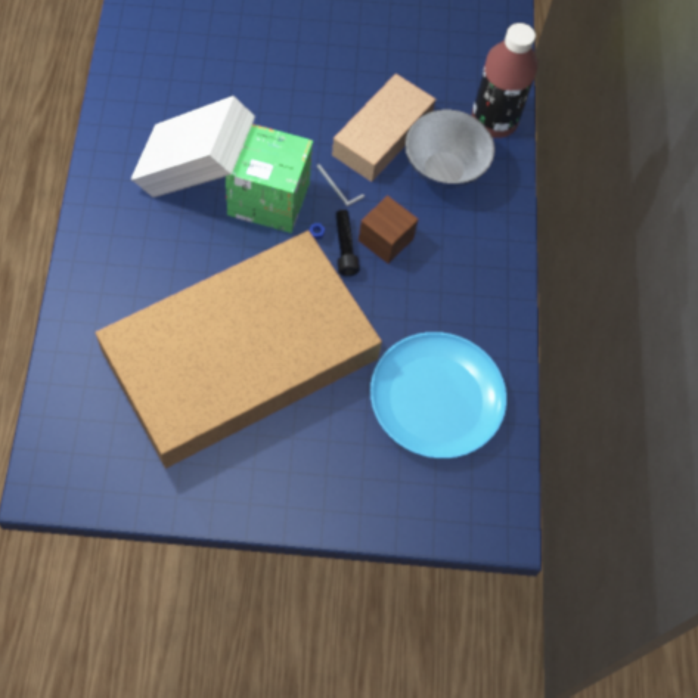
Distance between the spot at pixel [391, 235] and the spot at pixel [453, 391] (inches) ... 7.3 in
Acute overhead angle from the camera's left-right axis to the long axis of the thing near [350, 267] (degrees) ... 84°
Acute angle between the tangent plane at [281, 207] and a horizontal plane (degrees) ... 90°
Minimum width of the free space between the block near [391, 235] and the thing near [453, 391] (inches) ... 3.9 in
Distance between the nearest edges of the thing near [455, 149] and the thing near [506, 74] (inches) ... 0.8 in
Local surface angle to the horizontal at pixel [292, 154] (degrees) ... 0°
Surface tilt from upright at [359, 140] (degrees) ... 90°
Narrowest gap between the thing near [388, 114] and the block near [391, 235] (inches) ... 1.9 in
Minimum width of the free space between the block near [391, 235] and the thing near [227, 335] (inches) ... 2.3 in
